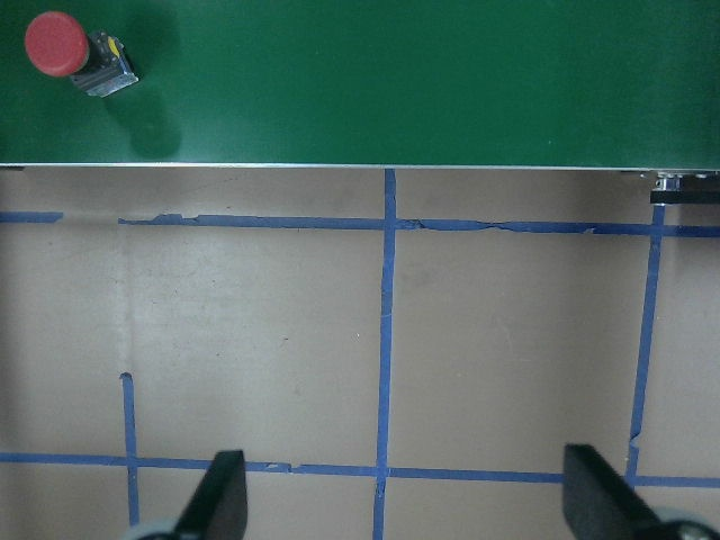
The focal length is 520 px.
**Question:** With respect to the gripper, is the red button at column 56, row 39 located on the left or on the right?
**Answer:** left

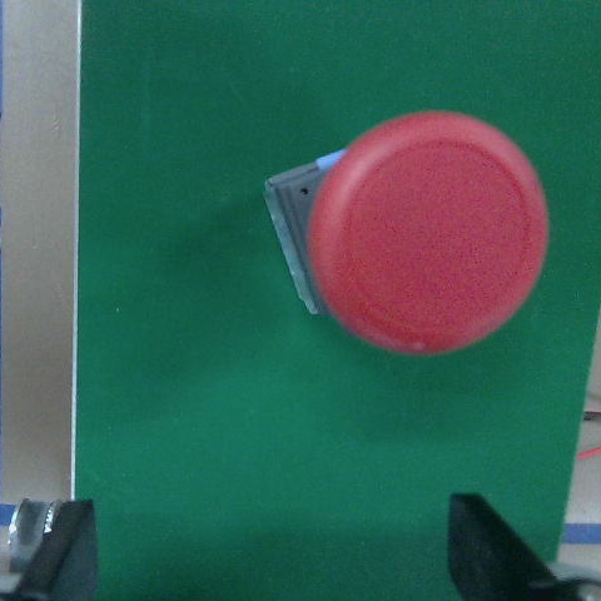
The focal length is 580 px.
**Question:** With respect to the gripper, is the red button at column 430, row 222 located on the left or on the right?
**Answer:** right

